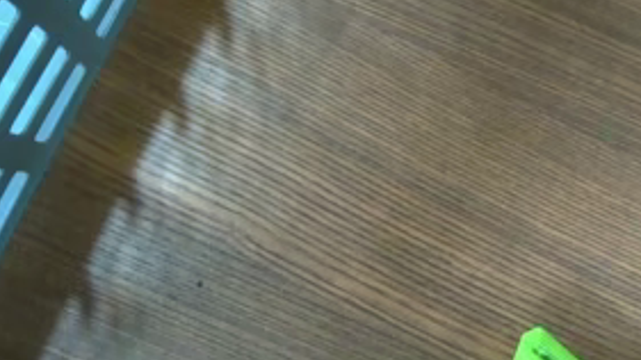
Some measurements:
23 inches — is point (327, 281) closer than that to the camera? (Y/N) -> Y.
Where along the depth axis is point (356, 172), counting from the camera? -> 11.2 inches.
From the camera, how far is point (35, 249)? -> 11.2 inches.
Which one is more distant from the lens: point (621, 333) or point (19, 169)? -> Point (621, 333).
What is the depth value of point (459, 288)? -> 10.9 inches.
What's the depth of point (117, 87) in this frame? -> 11.4 inches.
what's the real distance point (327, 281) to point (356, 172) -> 1.7 inches.
